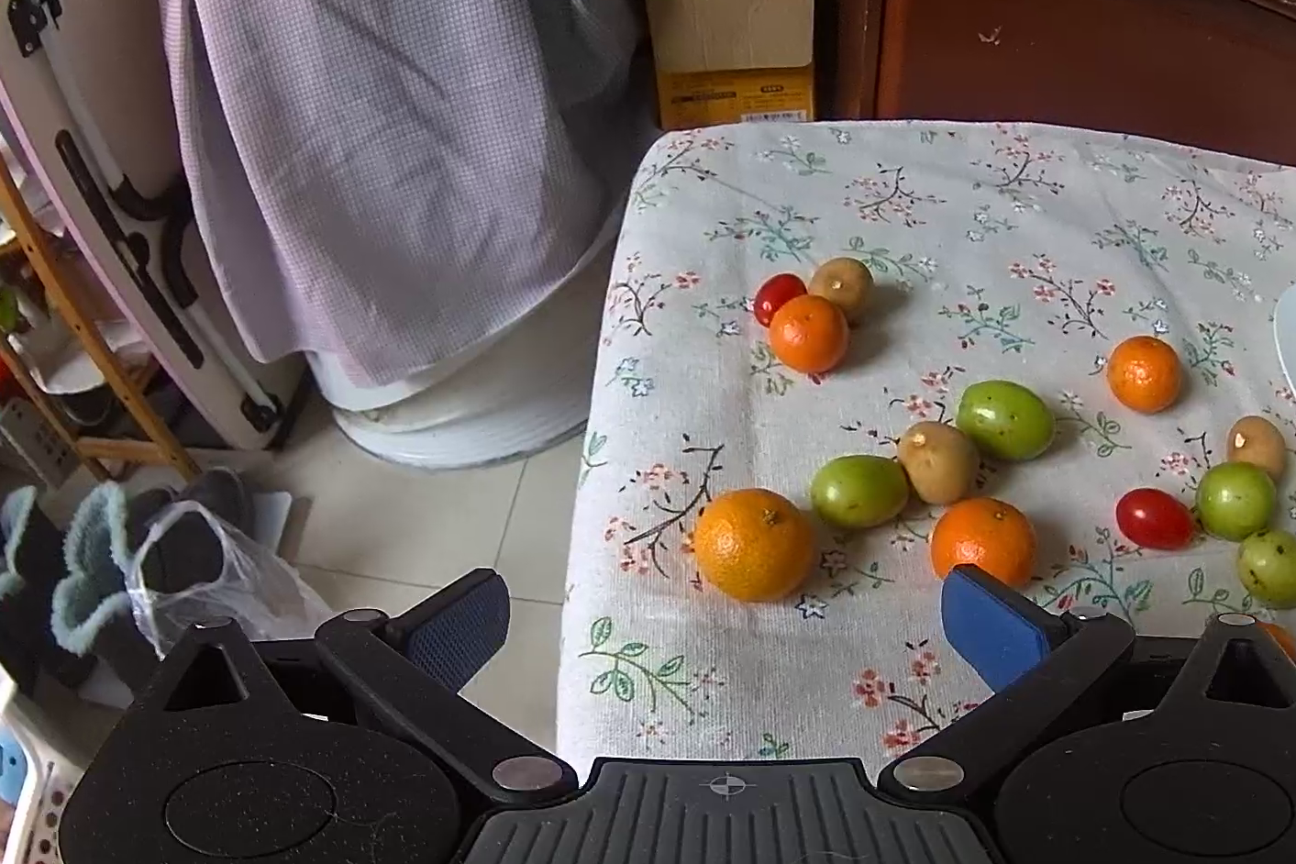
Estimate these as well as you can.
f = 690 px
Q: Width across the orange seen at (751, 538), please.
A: Close to 1.4 inches.
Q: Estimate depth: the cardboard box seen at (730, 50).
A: It's about 18.7 inches away.
